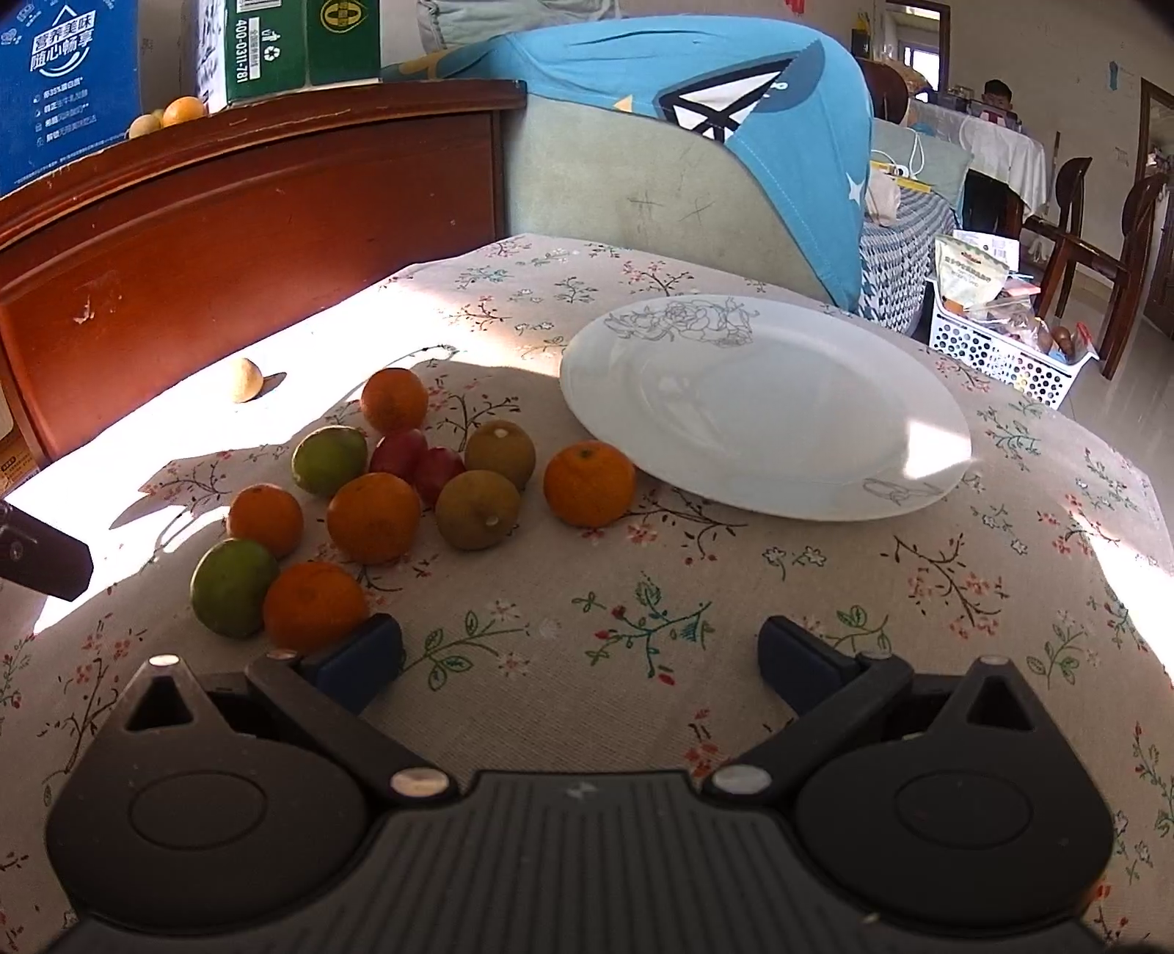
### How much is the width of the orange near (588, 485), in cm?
3.1 centimetres

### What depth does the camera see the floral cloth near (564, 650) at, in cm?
15.3 centimetres

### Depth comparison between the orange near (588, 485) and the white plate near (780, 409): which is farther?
the white plate

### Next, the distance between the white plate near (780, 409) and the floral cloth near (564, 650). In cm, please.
16.3 centimetres

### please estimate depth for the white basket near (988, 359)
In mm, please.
920 millimetres

